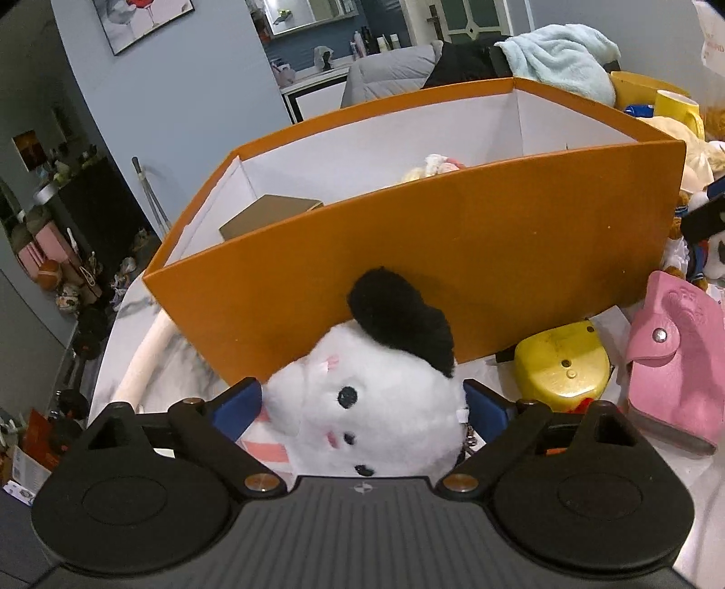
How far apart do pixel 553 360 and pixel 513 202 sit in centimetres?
8.7

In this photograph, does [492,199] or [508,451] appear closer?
[508,451]

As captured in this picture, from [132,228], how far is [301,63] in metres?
2.29

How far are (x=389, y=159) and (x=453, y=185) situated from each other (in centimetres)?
21.6

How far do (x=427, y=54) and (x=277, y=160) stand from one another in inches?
26.85

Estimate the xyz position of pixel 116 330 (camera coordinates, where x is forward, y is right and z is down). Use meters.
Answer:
(0.342, -0.307, 0.034)

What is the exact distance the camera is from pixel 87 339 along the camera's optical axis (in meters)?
1.61

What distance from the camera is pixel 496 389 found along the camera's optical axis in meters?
0.17

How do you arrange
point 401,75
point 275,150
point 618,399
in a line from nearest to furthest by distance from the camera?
point 618,399
point 275,150
point 401,75

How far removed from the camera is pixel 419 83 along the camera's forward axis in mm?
716

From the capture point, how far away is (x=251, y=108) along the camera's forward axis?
141.2 cm

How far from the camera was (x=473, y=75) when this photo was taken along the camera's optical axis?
0.65m

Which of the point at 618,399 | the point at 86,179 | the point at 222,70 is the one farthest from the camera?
the point at 86,179

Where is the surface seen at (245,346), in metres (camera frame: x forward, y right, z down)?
(0.163, -0.059, 0.022)

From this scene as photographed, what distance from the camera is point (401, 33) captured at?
4.847ft

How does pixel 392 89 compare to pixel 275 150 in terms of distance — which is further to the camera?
pixel 392 89

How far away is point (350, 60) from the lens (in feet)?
6.04

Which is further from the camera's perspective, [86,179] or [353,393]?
[86,179]

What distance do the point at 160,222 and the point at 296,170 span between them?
1492 millimetres

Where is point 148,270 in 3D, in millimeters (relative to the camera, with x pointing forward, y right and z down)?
(133, -99, -15)

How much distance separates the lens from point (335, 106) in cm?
158.8

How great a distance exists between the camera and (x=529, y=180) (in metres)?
0.12

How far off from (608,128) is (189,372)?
374mm
